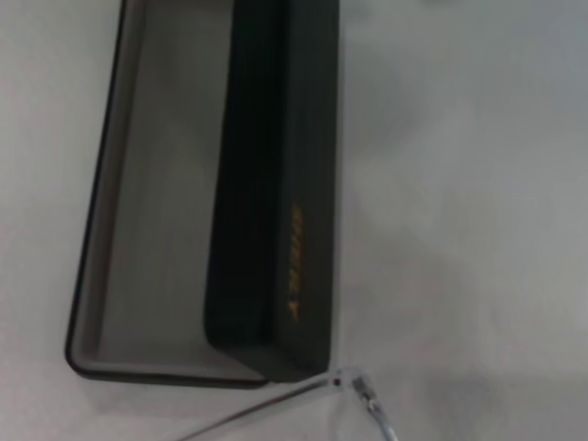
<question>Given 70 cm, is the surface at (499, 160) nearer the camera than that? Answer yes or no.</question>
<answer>yes</answer>
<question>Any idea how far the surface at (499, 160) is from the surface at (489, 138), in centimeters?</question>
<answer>1.1</answer>
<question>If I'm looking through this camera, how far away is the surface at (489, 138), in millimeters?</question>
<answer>292</answer>
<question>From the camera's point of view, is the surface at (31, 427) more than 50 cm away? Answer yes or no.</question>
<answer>no</answer>
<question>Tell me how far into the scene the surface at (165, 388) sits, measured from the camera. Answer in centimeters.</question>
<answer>22.8</answer>
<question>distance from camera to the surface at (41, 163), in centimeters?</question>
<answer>24.4</answer>
